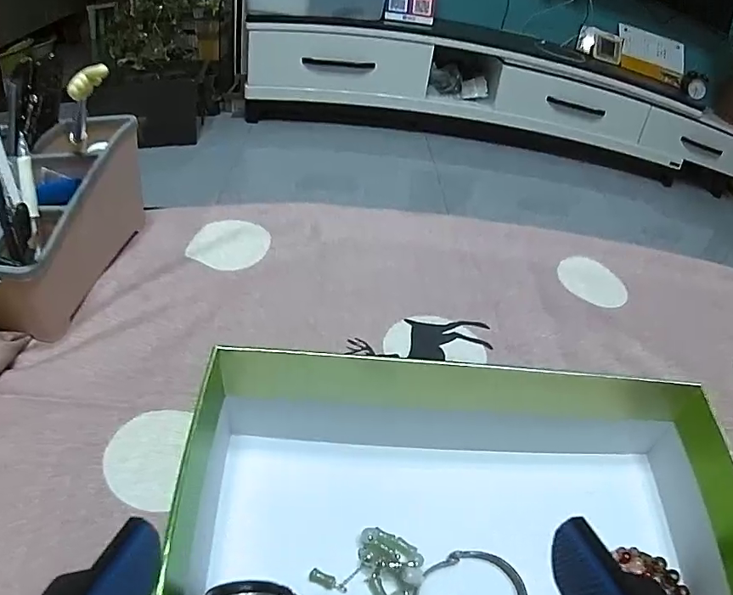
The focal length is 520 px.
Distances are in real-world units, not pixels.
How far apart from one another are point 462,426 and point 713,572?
0.558ft

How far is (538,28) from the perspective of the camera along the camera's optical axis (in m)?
1.77

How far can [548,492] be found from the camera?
0.900 feet

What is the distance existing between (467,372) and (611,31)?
6.845ft

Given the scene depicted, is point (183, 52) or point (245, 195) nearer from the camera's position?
point (245, 195)

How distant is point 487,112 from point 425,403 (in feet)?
5.41

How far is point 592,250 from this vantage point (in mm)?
483

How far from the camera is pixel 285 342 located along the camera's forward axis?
1.138 feet

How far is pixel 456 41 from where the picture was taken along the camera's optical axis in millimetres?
1536

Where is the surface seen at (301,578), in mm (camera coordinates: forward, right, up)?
(223, -31, -134)

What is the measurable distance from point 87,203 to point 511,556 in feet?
1.17

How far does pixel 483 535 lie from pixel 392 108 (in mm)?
1633

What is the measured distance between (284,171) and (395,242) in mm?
1096

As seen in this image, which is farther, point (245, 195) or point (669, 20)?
point (669, 20)

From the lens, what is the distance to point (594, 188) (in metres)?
1.69

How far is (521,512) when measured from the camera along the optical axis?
0.864 feet

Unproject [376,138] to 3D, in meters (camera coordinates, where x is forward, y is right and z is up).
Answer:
(1.711, 0.036, 0.539)

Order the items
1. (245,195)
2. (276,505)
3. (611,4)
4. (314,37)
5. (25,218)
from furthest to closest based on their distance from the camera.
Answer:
(611,4)
(314,37)
(245,195)
(25,218)
(276,505)

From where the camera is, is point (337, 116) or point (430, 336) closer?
point (430, 336)

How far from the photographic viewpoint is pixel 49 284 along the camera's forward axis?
0.30 m

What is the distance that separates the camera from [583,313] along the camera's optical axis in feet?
1.35

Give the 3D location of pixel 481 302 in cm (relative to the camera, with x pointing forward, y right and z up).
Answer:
(40.4, 9.0, -0.3)

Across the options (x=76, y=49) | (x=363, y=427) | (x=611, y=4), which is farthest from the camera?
(x=76, y=49)
